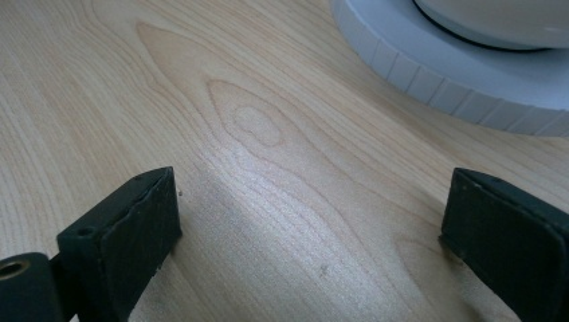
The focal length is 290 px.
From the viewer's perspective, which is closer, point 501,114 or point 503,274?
point 503,274

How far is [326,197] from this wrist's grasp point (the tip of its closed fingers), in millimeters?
14

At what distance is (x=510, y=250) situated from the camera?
2.49 inches

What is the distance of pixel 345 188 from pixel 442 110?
0.179 ft

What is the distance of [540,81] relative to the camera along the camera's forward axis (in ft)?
0.359

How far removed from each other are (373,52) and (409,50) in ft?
0.050

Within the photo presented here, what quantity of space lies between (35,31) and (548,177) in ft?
0.771

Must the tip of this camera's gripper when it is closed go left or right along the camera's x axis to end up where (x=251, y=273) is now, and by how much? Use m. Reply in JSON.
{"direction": "left", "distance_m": 0.019}

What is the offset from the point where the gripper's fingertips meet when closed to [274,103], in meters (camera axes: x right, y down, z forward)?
(-0.013, -0.030, 0.010)

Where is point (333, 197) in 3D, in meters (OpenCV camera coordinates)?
(0.017, 0.013, 0.102)

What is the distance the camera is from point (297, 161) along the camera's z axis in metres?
0.109

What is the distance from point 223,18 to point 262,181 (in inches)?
3.70

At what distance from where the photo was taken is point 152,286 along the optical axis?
0.089 metres

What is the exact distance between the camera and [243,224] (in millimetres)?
98

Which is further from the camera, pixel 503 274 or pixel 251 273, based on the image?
pixel 251 273

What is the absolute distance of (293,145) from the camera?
0.112 meters

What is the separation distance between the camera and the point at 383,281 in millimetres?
89

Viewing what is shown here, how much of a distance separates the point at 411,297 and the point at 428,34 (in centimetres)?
10.2

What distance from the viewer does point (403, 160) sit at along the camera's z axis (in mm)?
109

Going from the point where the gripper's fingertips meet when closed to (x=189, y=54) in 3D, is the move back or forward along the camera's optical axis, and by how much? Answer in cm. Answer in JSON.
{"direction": "forward", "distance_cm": 2.4}

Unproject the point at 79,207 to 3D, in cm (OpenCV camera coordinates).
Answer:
(-7.2, 1.6, 10.2)

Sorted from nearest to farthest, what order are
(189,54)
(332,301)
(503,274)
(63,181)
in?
(503,274) < (332,301) < (63,181) < (189,54)

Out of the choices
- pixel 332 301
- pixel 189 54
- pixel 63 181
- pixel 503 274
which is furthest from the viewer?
pixel 189 54

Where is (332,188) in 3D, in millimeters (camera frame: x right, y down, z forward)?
(17, 10, 104)

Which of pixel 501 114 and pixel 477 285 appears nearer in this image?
pixel 477 285

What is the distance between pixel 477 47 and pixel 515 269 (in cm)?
9.3

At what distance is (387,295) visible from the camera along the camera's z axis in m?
0.087
